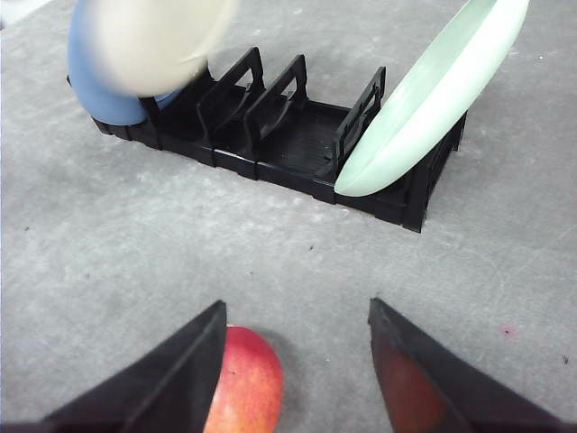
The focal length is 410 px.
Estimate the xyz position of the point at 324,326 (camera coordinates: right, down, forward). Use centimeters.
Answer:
(2.1, 8.4, 30.8)

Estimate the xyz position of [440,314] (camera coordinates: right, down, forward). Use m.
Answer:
(0.106, 0.073, 0.300)

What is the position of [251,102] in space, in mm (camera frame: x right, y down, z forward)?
(-51, -130, 468)

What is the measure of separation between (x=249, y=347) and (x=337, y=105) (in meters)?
0.292

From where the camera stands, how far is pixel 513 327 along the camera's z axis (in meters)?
0.286

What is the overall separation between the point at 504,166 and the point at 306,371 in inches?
10.09

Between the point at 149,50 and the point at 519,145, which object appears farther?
the point at 519,145

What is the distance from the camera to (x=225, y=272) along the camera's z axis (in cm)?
35.1

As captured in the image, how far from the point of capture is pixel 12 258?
0.399m

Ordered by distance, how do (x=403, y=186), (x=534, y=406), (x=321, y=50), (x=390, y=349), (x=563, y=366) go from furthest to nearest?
(x=321, y=50), (x=403, y=186), (x=563, y=366), (x=390, y=349), (x=534, y=406)

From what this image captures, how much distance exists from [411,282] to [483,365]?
75 millimetres

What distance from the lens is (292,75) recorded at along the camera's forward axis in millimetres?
406

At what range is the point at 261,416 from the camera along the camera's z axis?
22.8cm

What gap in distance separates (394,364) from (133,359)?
10.77 inches

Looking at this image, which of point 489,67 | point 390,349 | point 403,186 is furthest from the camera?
point 403,186

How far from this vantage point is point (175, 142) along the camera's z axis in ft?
1.470

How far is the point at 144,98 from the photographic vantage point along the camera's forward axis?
16.56 inches

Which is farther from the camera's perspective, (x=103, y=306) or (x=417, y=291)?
(x=103, y=306)

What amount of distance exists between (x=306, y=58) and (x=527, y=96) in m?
0.268

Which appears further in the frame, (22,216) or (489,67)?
(22,216)

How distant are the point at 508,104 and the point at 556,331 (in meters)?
0.248

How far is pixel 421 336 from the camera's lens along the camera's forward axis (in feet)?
0.323

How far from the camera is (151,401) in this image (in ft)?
0.241
